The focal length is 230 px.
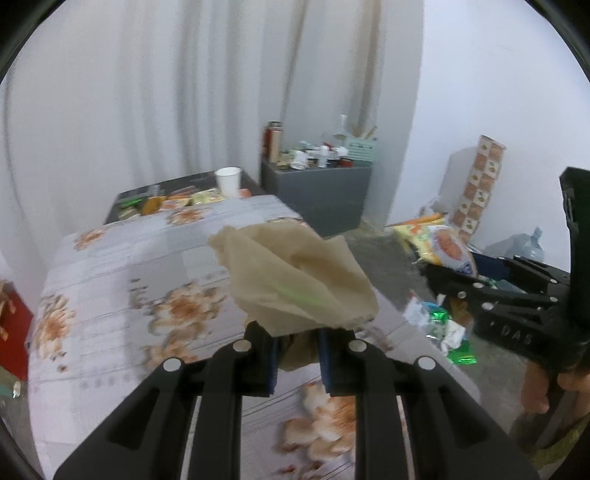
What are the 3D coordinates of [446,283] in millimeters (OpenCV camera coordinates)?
(107, 25, 133)

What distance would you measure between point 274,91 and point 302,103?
178mm

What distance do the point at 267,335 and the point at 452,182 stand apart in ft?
5.739

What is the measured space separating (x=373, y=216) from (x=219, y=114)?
1066 millimetres

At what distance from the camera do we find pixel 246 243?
83 mm

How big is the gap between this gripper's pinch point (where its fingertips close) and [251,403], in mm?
141

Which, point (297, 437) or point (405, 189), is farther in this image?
point (405, 189)

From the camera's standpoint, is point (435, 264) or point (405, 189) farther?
point (405, 189)

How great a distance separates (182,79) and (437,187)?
66.17 inches

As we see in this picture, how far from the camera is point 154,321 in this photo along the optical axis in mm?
248

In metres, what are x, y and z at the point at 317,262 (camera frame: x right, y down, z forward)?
(0.009, 0.006, 0.087)

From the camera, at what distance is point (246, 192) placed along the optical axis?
66.9cm

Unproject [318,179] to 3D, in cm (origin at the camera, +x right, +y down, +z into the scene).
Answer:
(10.7, -30.9, 99.6)

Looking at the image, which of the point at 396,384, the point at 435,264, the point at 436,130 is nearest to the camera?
the point at 396,384

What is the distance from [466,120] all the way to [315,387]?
1.746 metres

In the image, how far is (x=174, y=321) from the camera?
255 millimetres

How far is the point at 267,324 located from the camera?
0.259 feet

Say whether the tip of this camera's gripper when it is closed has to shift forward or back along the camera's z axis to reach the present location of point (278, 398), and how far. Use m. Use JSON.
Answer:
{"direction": "forward", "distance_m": 0.064}

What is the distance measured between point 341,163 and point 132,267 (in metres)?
1.003

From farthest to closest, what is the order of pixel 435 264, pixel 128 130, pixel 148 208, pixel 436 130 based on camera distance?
pixel 436 130 > pixel 128 130 > pixel 148 208 > pixel 435 264

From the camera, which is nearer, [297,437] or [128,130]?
[297,437]

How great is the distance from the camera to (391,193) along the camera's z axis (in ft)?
3.950

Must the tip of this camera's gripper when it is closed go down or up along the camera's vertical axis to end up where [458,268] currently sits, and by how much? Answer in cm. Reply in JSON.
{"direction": "up", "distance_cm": 2.0}

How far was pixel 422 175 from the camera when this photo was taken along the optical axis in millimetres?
1205

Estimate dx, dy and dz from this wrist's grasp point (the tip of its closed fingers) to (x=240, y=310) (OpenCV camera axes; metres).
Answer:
(-0.070, 0.047, 0.150)

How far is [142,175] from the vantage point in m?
0.758

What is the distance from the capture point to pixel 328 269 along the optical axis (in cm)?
8.6
